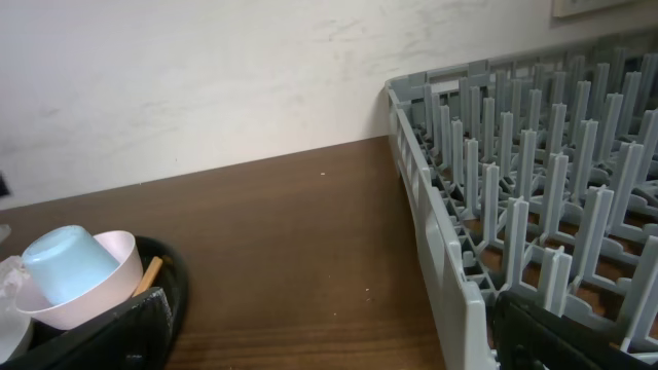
(1) Which is nearest the camera out of the point at <534, 315> and the point at <497, 176>?
[A] the point at <534, 315>
[B] the point at <497, 176>
Solution: A
(2) Please compute the straight-line distance between the point at <497, 176> and the point at <46, 267>.
[A] 1.96 m
[B] 0.43 m
[C] 0.92 m
Solution: B
(3) Let me know how far beyond the point at <90, 325> the point at <59, 285> sits along the viewing direction.
[A] 0.16 m
[B] 0.25 m
Solution: B
(4) the depth at the point at <141, 131>?
[A] 1.02 m
[B] 0.38 m
[C] 1.68 m
[D] 0.62 m
Solution: D
(5) Where along the depth axis is the point at <46, 267>, counting from the camera?
[A] 0.53 m
[B] 0.32 m
[C] 0.19 m
Solution: B
(6) How far away does the point at <291, 236> sit from the point where this was shot?
[A] 0.67 m
[B] 0.41 m
Solution: B
